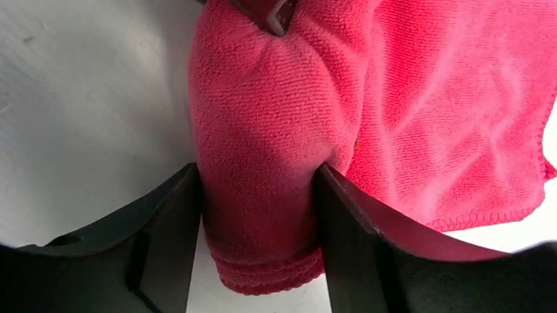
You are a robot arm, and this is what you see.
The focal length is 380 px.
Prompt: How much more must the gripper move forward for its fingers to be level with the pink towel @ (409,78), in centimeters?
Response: 3.4

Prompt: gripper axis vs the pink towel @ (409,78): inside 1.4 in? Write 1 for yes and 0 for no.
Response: 0

